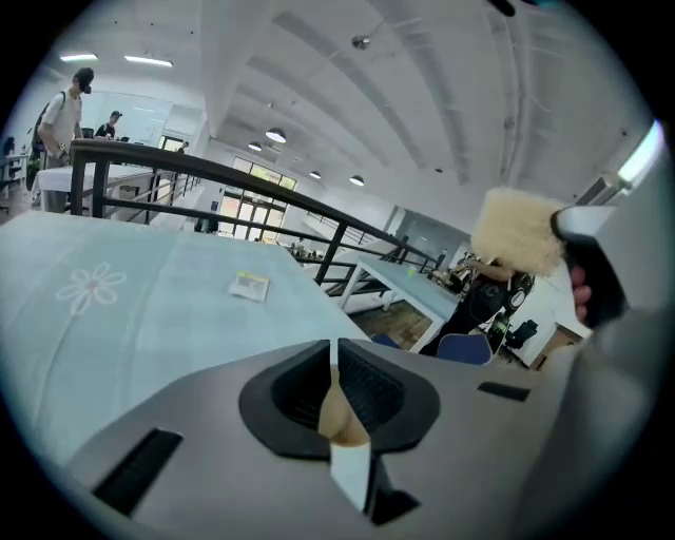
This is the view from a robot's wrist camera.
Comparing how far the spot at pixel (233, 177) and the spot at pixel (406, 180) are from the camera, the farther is the spot at pixel (406, 180).
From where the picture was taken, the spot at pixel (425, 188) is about 14.9 ft away.
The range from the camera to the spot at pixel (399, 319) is 7.1 ft.
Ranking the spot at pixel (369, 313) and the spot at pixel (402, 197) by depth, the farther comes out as the spot at pixel (402, 197).
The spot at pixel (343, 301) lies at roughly 4.4 ft from the camera.
